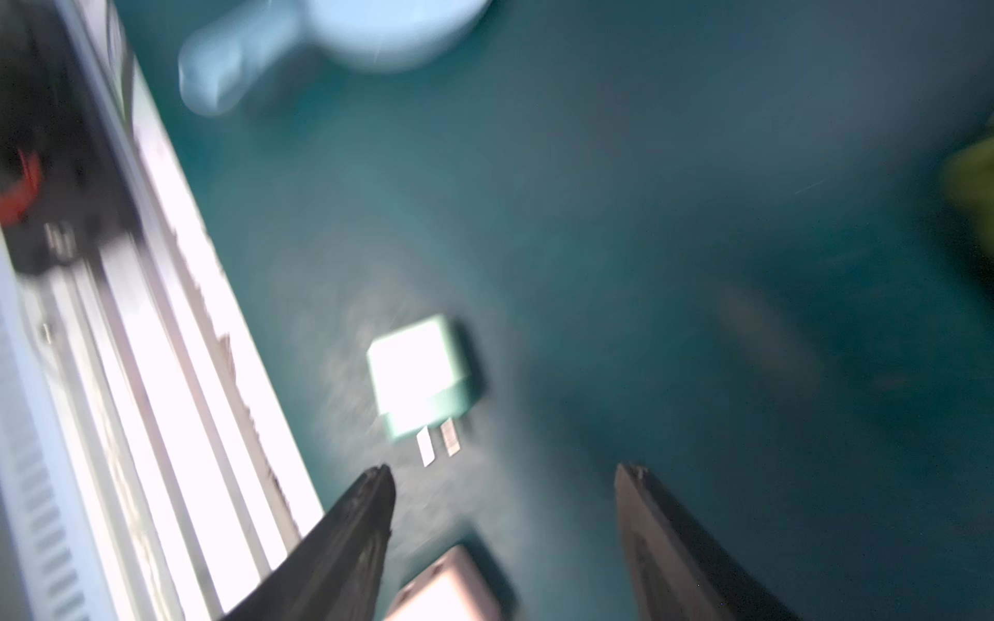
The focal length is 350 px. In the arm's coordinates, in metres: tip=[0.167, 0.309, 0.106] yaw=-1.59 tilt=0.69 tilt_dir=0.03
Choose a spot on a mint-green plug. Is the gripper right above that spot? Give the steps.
Mint-green plug: at (417, 374)
Spot straight below the gripper: (512, 443)
Error right in the picture ≈ -0.048 m
Error up in the picture ≈ 0.033 m
Picture right, in the arm's axes = (cos(yaw), sin(yaw)) = (cos(-1.59), sin(-1.59)) = (-0.019, -1.000)
Picture up, in the arm's axes = (-sin(yaw), cos(yaw)) = (1.000, -0.019)
Move = error right * picture right + error up * picture up = -0.048 * (-0.019, -1.000) + 0.033 * (1.000, -0.019) = (0.034, 0.047) m
Target = tip + move = (0.167, 0.309) + (0.034, 0.047) = (0.201, 0.356) m
Distance to move = sqrt(0.034^2 + 0.047^2) = 0.058 m
Lined up (within 0.02 m)? 0.058 >= 0.02, so no
